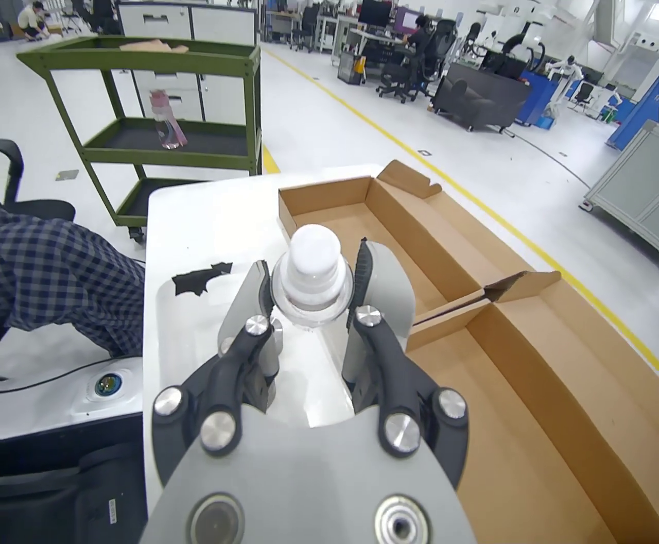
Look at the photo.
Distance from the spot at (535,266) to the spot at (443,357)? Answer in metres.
1.48

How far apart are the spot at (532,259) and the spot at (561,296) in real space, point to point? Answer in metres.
1.27

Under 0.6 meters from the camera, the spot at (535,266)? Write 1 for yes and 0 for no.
0

